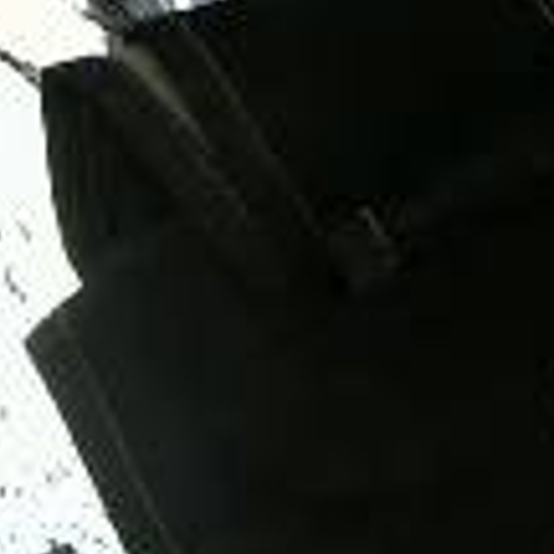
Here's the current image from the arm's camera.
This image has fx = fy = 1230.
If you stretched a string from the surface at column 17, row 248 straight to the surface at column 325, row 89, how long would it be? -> The vector from the surface at column 17, row 248 to the surface at column 325, row 89 has a length of 0.118 m.
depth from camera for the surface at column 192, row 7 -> The surface at column 192, row 7 lies at roughly 0.449 m from the camera.
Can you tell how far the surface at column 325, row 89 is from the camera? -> The range from the camera to the surface at column 325, row 89 is 0.426 m.
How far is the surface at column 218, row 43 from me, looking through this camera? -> The distance between the lens and the surface at column 218, row 43 is 0.433 m.
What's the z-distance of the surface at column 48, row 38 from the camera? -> The estimated depth of the surface at column 48, row 38 from the camera is 0.444 m.
